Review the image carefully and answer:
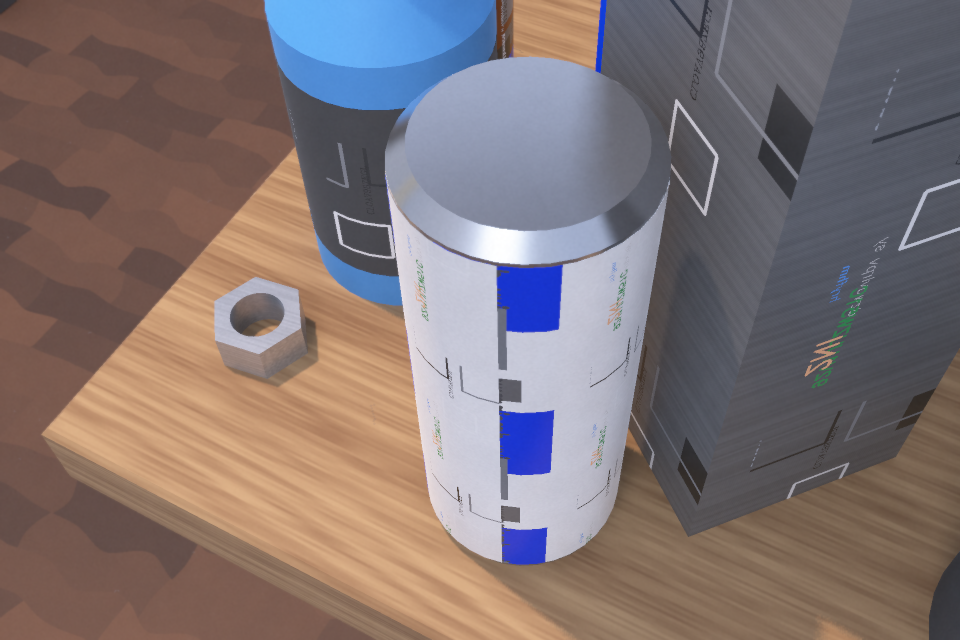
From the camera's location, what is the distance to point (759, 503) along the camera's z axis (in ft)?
0.960

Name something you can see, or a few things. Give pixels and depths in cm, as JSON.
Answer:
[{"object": "nut", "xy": [251, 311], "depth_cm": 33.5}]

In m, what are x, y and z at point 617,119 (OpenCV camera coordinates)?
(0.025, -0.037, 0.198)

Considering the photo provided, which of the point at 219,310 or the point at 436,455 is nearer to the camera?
the point at 436,455

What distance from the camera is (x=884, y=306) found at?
0.229 m

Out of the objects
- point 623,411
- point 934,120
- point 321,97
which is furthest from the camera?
point 321,97

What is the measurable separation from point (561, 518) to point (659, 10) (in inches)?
4.88

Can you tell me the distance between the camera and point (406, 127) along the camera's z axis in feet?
0.651

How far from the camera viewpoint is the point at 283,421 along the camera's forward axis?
0.318m

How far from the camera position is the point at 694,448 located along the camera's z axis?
0.873 ft

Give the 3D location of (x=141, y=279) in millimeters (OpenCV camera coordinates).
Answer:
(-402, -48, 1277)

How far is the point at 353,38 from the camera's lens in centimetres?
26.2

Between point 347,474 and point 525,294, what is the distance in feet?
0.442

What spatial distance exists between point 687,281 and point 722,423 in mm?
34

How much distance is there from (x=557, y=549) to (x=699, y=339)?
0.073 m

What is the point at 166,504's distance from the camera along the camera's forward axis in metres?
0.309

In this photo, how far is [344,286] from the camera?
346 mm

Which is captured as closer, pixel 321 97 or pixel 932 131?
pixel 932 131
